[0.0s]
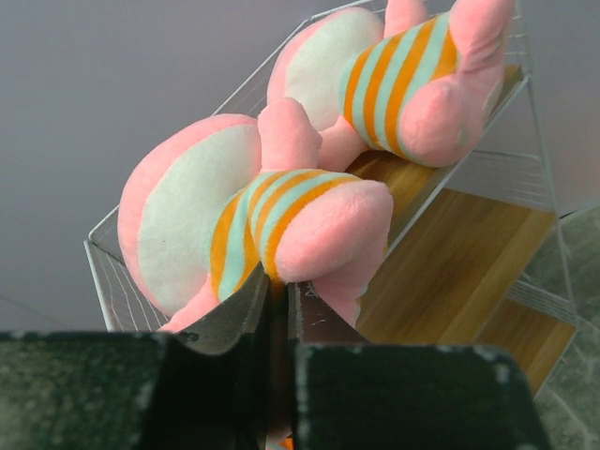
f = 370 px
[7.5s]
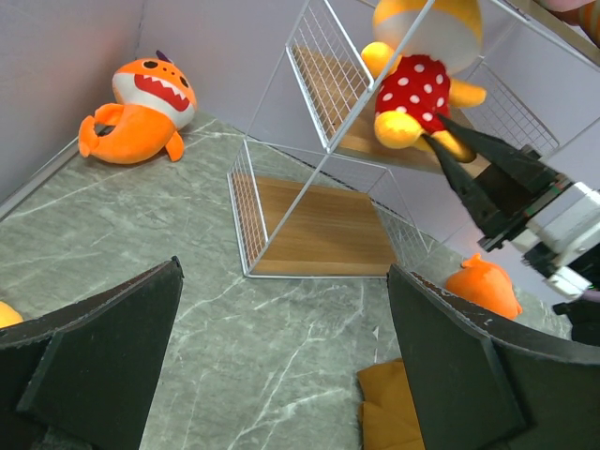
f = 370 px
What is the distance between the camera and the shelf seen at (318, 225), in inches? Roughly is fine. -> 25 inches
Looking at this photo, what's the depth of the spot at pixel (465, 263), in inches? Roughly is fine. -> 30 inches
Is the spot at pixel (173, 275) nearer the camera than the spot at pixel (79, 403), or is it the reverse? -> the spot at pixel (79, 403)
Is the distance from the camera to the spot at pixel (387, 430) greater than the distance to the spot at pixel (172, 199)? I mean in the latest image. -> no
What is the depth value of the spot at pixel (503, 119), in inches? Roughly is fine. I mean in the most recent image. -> 24 inches
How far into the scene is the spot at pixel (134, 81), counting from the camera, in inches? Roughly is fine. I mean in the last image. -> 21 inches
